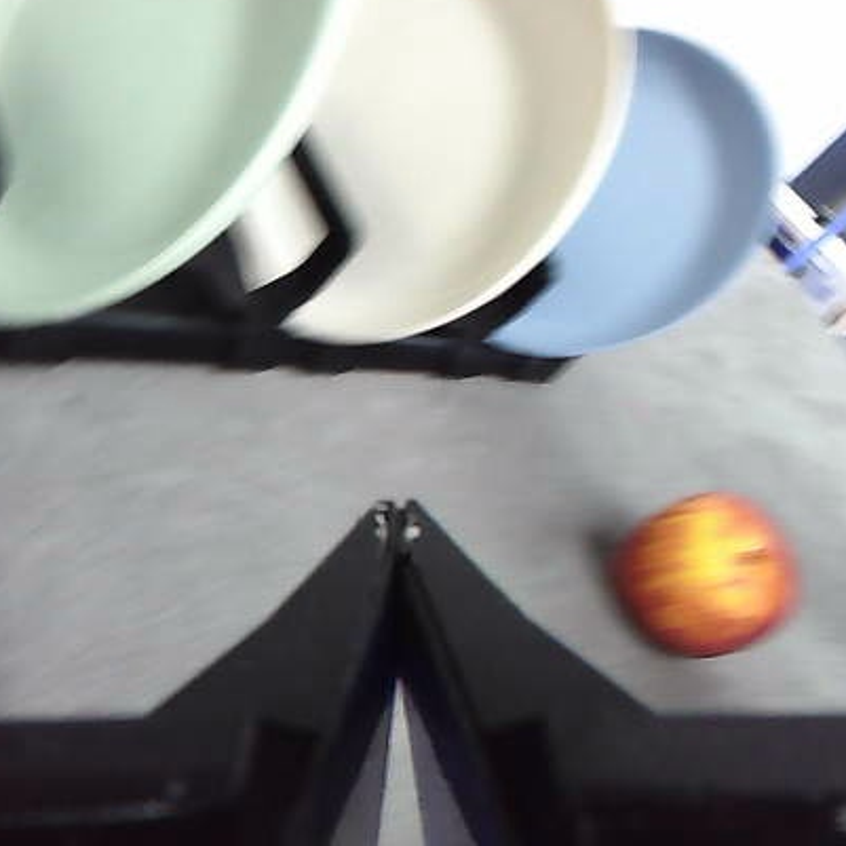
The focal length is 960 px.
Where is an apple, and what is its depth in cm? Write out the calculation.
Position in the image: (705, 572)
Edges: (635, 619), (780, 533)
Apparent span = √((780 − 635)² + (619 − 533)²) = 169 px
True span ≈ 8.0 cm
Distance = focal length × true span / apparent span = 960 × 8.0 / 169 = 45.4 cm
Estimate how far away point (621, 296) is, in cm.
49.6
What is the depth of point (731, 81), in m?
0.510
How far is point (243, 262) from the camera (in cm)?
41.0
